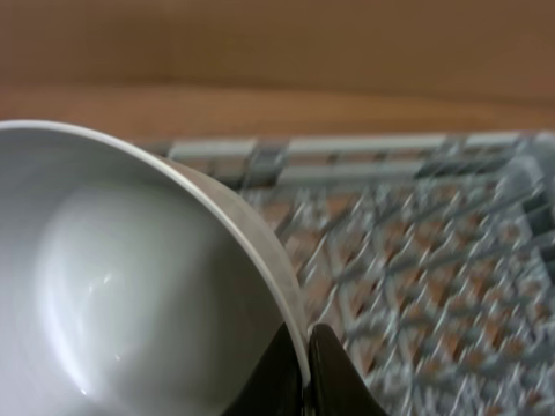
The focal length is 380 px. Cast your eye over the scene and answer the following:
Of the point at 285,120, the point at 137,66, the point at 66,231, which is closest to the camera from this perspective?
the point at 66,231

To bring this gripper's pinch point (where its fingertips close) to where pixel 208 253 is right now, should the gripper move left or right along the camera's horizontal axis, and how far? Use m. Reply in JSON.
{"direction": "left", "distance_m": 0.029}

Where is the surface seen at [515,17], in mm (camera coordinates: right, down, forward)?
(266, -213, 397)

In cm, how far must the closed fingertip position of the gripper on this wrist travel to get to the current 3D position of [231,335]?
4.0

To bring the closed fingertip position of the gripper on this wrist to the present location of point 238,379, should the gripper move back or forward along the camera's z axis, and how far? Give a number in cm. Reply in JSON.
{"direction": "forward", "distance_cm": 3.0}

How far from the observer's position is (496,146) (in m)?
0.381

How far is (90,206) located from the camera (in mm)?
124

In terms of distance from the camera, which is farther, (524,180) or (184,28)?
(524,180)

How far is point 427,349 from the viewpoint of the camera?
0.369 metres

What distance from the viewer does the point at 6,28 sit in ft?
1.145

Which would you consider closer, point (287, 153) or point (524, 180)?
point (287, 153)

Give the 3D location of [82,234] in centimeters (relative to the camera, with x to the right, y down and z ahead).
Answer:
(-6.4, 0.9, 12.8)

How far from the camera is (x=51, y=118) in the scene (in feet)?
1.334

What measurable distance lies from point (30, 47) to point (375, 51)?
0.354 m

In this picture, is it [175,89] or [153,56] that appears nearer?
[153,56]

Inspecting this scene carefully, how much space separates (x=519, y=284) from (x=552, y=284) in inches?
1.60

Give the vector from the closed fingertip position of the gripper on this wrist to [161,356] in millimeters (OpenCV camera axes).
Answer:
(-46, 17, 37)

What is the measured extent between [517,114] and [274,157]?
43.5cm

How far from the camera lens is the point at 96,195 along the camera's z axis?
0.122 meters

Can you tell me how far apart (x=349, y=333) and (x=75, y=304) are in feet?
0.923

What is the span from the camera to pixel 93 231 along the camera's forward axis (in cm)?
12.8

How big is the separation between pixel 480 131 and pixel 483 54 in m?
0.110

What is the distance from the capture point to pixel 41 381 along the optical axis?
0.417ft

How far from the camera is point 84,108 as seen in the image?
41.7 centimetres

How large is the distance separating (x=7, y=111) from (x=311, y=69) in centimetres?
32.6

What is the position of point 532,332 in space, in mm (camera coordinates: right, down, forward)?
(283, 138, 394)

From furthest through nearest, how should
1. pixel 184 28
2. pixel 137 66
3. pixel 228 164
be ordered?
pixel 137 66 > pixel 184 28 > pixel 228 164
